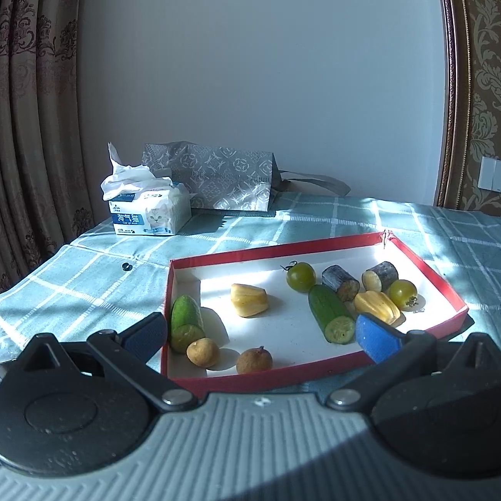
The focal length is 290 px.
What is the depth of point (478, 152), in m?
0.577
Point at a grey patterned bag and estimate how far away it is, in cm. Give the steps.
Pixel: (222, 178)
Endpoints: (209, 208), (217, 147)
Size in pixels = √((217 − 209)² + (208 − 147)²) = 62 px
Real size ≈ 12.3 cm
Depth = focal length × real size / size in pixels = 290 × 12.3 / 62 = 57.5 cm
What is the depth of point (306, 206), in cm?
60.0
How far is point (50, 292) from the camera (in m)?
0.339
